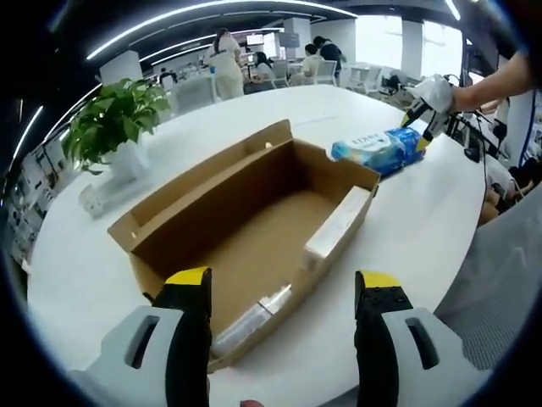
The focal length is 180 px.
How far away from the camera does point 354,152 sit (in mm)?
309

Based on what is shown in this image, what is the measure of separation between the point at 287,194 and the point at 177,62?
22.318 ft

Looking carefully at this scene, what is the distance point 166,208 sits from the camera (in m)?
0.301

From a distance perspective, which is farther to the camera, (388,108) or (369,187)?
(388,108)

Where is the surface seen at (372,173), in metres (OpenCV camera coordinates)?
(0.123, -0.031, 0.213)

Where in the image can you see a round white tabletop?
[76,254]

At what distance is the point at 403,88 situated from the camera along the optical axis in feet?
9.826

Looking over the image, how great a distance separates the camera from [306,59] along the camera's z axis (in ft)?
8.287

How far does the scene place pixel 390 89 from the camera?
10.619 ft

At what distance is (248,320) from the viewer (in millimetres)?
152

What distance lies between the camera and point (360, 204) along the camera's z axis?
20.5cm

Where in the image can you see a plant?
[113, 111]

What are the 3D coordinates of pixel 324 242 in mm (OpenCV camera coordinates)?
(47, 46, 176)

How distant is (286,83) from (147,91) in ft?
9.965

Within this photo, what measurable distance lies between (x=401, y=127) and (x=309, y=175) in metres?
0.319

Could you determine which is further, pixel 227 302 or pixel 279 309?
pixel 227 302

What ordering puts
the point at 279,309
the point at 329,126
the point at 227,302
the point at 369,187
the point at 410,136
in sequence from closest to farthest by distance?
the point at 279,309 → the point at 227,302 → the point at 369,187 → the point at 410,136 → the point at 329,126

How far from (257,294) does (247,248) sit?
0.232 ft

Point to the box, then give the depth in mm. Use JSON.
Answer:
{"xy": [246, 229], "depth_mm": 270}

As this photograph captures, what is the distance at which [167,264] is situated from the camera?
0.641 feet
